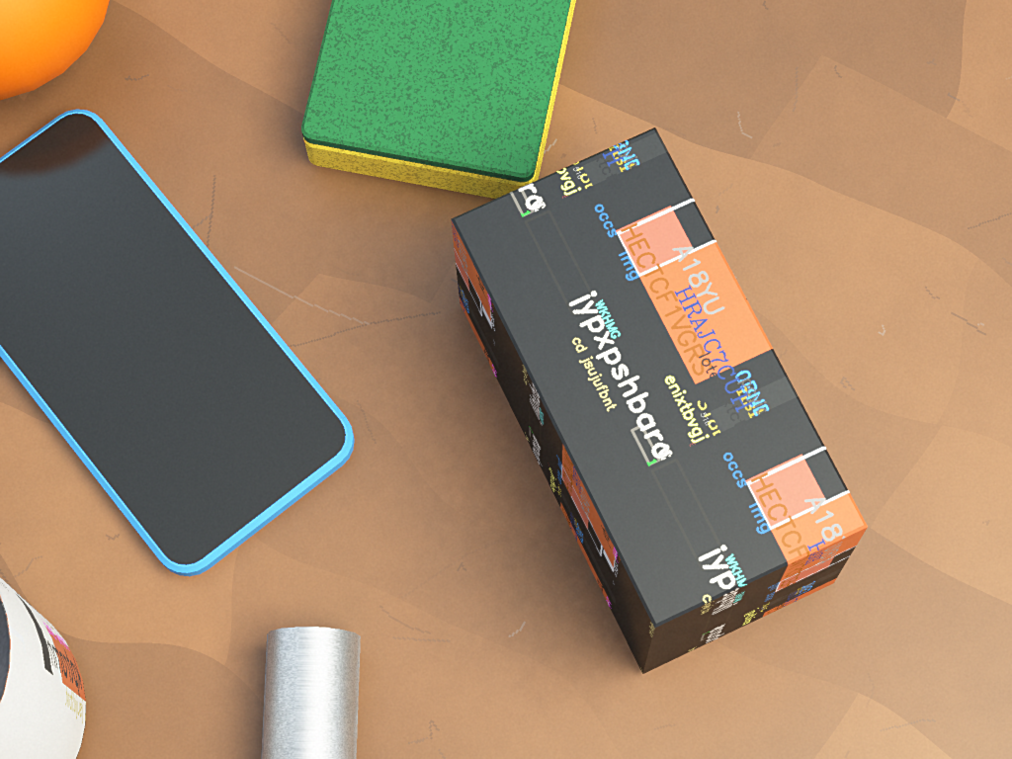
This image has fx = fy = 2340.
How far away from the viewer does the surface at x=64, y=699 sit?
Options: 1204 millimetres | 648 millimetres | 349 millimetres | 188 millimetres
648 millimetres
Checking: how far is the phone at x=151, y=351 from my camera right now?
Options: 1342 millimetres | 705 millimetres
705 millimetres
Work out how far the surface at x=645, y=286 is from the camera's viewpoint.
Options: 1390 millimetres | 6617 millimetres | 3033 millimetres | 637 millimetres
637 millimetres
